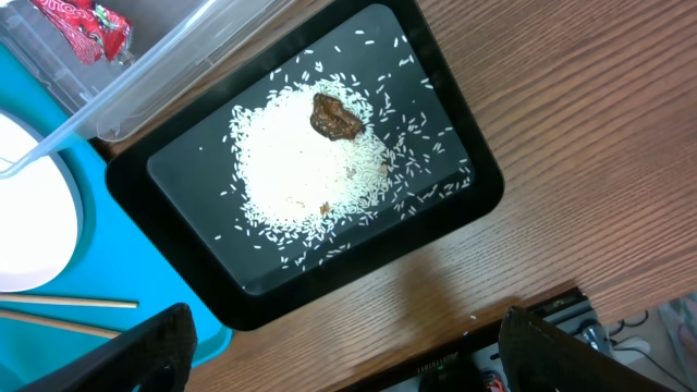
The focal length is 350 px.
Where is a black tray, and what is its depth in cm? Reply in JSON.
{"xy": [251, 298], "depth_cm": 35.1}
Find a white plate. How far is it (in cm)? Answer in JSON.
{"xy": [39, 196], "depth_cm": 32.3}
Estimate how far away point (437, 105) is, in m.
0.282
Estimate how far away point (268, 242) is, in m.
0.332
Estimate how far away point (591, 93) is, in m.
0.273
